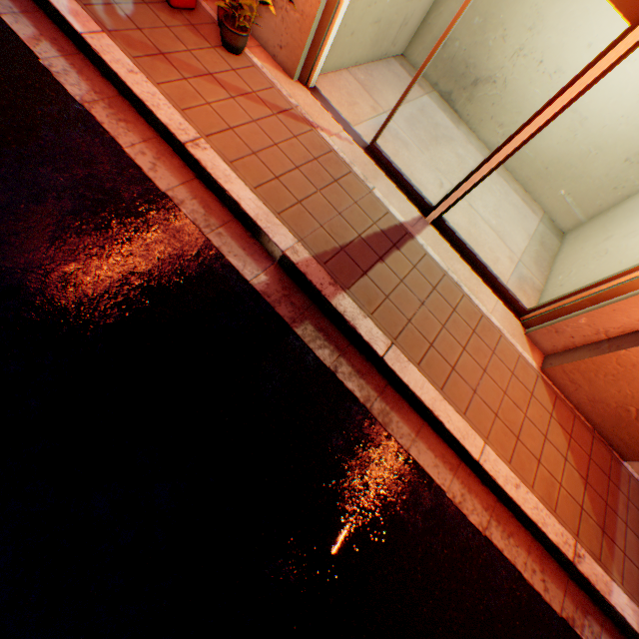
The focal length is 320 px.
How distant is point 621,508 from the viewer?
12.3 ft

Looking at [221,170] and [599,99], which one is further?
[599,99]

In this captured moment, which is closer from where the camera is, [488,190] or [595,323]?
[595,323]

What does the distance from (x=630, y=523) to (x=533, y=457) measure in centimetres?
160

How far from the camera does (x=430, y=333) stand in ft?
11.4

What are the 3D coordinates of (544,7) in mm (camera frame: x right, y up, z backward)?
(3166, 4387, -4492)

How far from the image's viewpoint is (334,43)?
412 cm

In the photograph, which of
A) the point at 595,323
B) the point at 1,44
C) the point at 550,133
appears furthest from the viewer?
the point at 550,133

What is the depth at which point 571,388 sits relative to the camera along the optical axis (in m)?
3.93

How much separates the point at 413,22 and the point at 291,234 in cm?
485

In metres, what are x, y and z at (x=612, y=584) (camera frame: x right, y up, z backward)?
(2.97, -2.69, -3.24)

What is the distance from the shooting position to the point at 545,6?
14.7ft

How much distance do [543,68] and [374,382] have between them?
553 centimetres

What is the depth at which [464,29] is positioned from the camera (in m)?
5.12

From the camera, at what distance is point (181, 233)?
2893 mm

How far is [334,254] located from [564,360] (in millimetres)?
3059

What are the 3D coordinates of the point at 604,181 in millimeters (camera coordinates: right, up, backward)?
(4607, 2235, -5164)

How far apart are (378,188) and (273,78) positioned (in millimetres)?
1878

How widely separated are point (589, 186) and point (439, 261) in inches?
140

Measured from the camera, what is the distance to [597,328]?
3619mm

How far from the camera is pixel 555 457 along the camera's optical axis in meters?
3.58

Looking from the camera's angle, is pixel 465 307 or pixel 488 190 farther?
pixel 488 190

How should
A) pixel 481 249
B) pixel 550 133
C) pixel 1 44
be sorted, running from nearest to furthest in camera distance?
1. pixel 1 44
2. pixel 481 249
3. pixel 550 133
